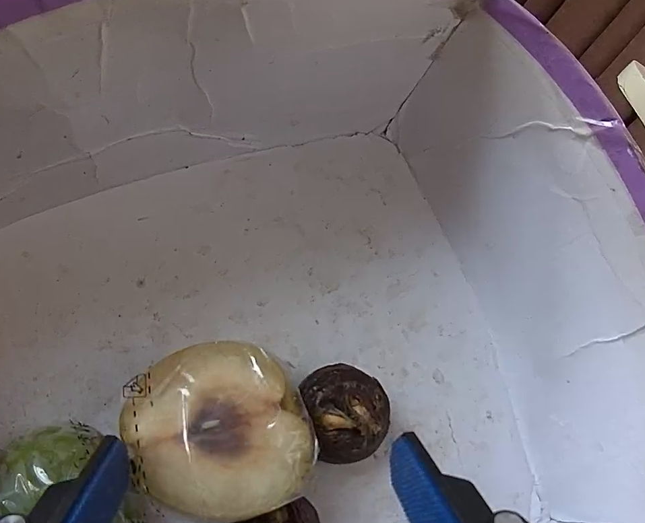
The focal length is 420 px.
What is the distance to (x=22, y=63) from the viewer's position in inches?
3.72

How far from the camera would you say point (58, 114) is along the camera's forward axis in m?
0.12

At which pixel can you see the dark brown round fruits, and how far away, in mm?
(344,414), 142 mm

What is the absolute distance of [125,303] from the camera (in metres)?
0.16

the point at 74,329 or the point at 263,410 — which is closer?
the point at 263,410

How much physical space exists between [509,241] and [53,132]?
20.1 centimetres

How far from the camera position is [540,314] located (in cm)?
17.7

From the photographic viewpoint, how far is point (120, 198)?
0.574 feet

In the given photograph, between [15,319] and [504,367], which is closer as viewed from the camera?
[15,319]

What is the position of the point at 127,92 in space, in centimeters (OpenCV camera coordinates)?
(-6.8, -6.5, 13.2)

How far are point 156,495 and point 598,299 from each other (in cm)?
18.7

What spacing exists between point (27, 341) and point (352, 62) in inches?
7.18

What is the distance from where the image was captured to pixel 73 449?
110 millimetres

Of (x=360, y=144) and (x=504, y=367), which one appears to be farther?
(x=360, y=144)

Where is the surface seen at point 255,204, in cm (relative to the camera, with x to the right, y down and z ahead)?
(-3.1, -2.7, 19.3)

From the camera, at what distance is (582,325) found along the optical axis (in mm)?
159

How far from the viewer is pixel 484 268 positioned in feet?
0.66

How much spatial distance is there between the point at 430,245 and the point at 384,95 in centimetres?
8.0
